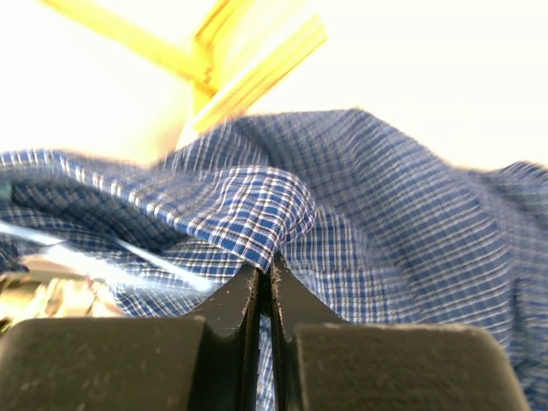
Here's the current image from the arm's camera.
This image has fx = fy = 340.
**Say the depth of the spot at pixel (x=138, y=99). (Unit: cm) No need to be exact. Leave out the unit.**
73

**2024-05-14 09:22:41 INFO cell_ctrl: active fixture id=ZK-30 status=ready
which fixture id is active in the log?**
ZK-30

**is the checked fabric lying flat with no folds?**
No, it's bunched and folded.

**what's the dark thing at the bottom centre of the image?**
The gripper's fingers

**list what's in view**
Dark blue and white checked cloth, dark gripper fingers, a blurry yellow object, and a pale surface.

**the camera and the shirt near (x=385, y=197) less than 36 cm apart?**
yes

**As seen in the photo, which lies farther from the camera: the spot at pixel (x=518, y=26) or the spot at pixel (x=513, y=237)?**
spot at pixel (x=518, y=26)

